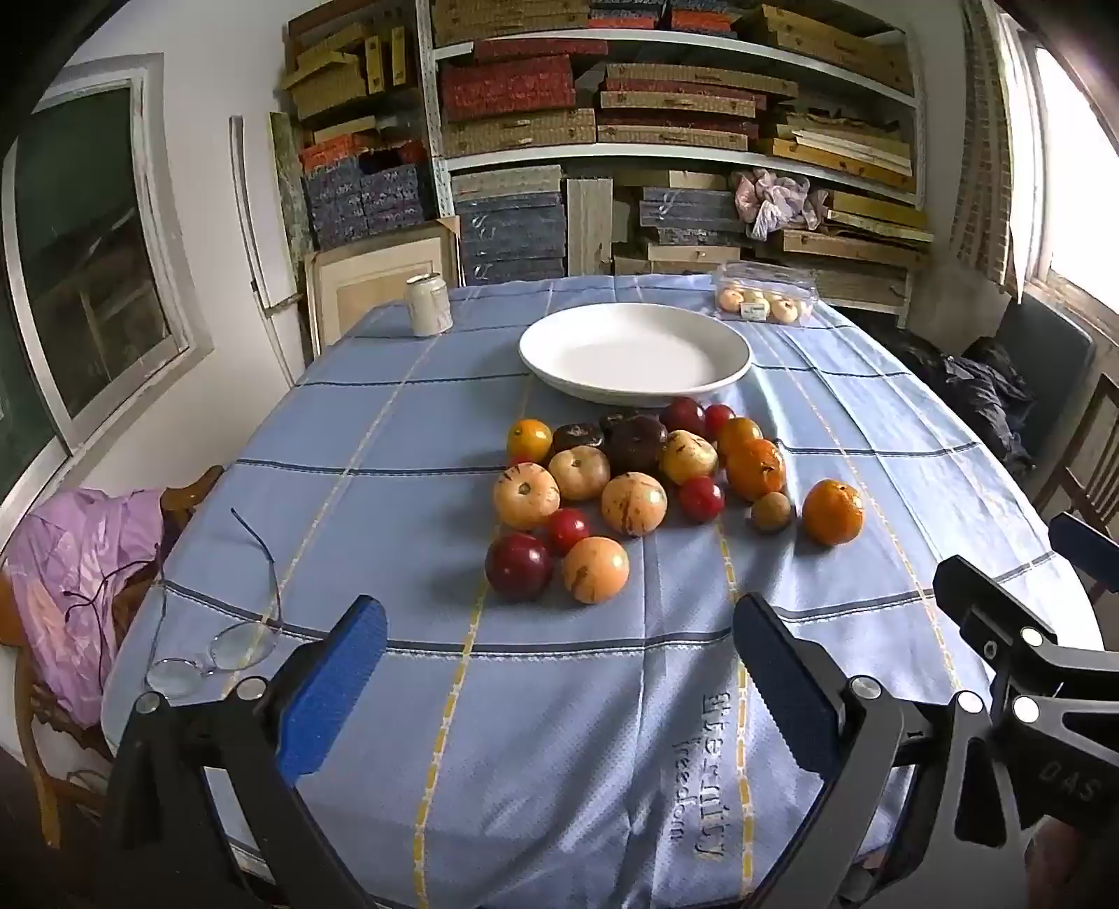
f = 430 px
I'm about to grab the red fruit near [518, 565]. How wide is it in millimeters? No need to be exact. Spell it out.
thirty-nine millimetres
Tell me the distance from the camera to the spectacles near [210, 654]. Report lengths in millimeters. No need to be exact. Spell it out.
two hundred thirteen millimetres
How far would I have to move to get from the red fruit near [518, 565] to the blue tablecloth near [560, 770] in a straight line in millimeters? No need to be exact. Spell it out.
one hundred eighteen millimetres
